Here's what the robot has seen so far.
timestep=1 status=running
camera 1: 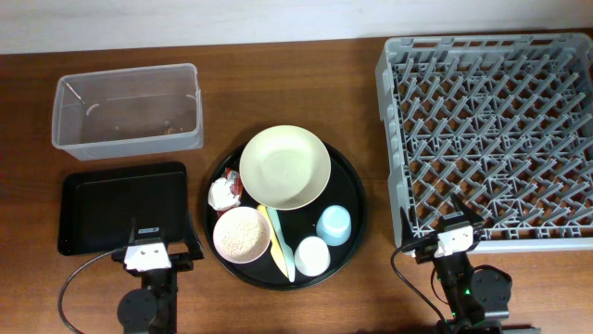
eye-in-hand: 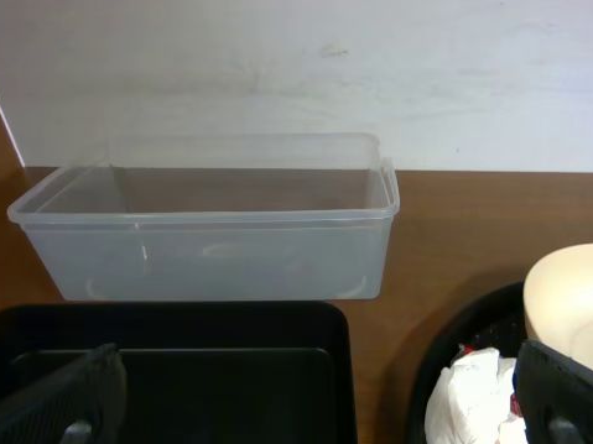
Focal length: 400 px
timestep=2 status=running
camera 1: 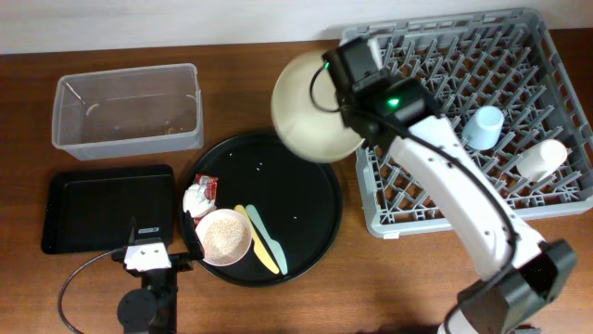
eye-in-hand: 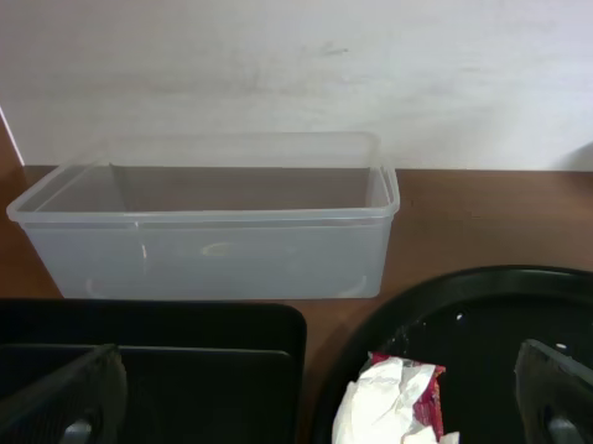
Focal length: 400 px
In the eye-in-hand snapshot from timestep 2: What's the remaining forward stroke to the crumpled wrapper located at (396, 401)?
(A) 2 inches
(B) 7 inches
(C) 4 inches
C
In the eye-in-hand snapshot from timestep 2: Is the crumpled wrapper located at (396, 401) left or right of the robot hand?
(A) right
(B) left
A
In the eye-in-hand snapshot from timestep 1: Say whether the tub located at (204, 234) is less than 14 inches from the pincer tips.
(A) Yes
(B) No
A
